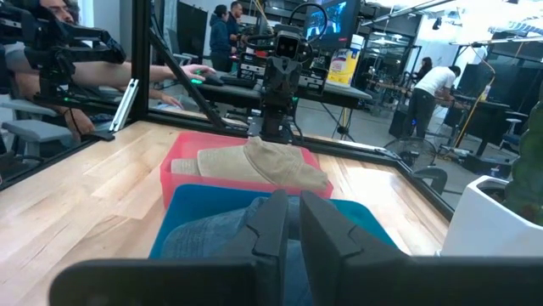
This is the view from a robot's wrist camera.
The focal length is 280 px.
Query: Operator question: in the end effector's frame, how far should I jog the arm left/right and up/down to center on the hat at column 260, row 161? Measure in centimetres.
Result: left by 2.5 cm, down by 10.2 cm
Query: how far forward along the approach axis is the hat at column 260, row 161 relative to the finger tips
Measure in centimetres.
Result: approximately 29.3 cm
